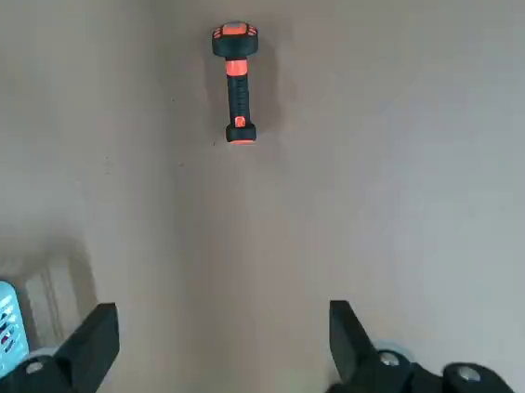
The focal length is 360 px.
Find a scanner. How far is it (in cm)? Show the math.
Position in the image: (236, 80)
Endpoints: (234, 21), (234, 142)
Apparent size = 142 − 21 = 121 px
Actual size ≈ 18.0 cm
Depth = focal length × actual size / apparent size = 360 × 18.0 / 121 = 53.6 cm
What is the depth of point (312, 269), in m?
0.665
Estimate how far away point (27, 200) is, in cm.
65.0
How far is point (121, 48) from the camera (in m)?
0.599
